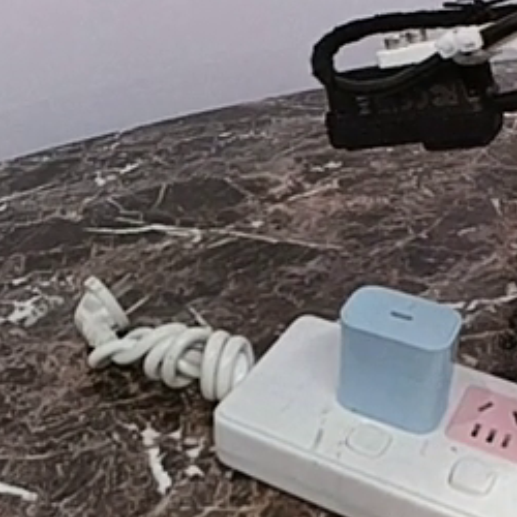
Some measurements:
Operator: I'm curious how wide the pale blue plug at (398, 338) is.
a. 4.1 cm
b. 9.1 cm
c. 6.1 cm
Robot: a. 4.1 cm
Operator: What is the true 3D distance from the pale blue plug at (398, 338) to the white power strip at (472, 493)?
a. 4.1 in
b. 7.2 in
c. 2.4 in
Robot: c. 2.4 in
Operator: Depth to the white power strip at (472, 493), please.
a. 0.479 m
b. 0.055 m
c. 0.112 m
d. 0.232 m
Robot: d. 0.232 m
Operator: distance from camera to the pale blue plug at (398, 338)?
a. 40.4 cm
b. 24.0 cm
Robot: b. 24.0 cm
